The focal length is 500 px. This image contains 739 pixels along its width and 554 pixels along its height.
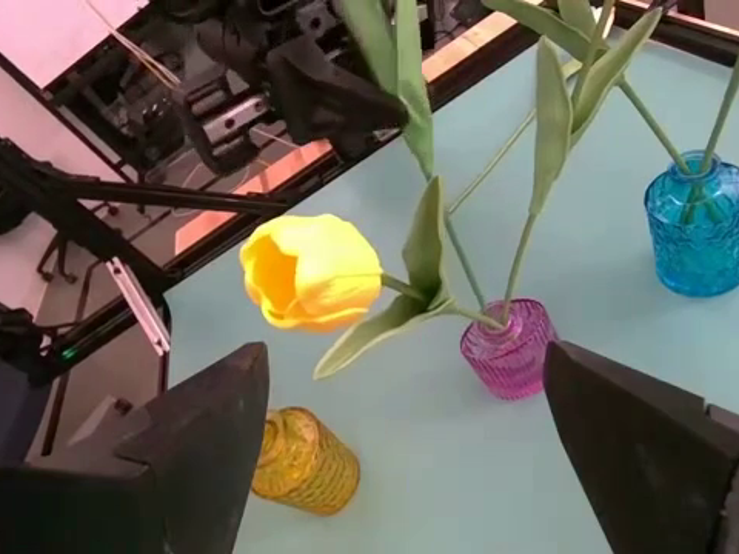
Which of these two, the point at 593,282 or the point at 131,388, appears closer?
the point at 593,282

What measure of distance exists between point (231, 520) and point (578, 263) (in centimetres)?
42.3

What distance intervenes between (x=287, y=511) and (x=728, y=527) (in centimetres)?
43.4

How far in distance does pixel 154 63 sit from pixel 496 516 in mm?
3080

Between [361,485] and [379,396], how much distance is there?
0.081m

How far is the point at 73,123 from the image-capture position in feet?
10.041

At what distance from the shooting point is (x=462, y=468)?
1.270 feet

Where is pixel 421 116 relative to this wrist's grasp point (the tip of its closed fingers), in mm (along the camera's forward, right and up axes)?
(139, 15, 99)

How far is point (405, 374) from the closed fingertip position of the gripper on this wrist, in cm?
36.4

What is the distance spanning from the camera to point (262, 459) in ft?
1.198

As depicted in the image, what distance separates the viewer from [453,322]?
0.474m

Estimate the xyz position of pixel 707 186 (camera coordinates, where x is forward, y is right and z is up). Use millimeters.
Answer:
(324, 221, 59)

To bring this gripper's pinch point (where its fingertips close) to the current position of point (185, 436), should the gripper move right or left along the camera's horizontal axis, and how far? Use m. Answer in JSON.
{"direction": "left", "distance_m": 0.035}

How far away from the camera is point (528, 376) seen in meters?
0.375

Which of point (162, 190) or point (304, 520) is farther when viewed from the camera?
point (162, 190)

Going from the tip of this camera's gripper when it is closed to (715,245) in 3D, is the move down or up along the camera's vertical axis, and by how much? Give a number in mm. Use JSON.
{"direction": "up", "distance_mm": 40}

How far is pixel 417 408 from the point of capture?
43.7 centimetres

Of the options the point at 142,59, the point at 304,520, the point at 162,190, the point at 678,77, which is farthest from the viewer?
the point at 142,59

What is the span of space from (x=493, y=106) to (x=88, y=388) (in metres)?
2.398

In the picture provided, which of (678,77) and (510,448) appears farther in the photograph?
(678,77)

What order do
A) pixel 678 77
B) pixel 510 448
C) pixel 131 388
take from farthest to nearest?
pixel 131 388 → pixel 678 77 → pixel 510 448

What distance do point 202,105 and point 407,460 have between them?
31.1 centimetres

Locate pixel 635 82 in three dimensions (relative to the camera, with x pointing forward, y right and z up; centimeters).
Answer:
(54.7, 29.4, 21.6)

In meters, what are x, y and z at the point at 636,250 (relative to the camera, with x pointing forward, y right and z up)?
(0.426, 0.229, 0.023)

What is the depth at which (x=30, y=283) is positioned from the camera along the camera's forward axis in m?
3.244

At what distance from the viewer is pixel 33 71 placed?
276.4 centimetres

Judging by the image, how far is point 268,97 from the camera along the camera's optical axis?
26.9 centimetres
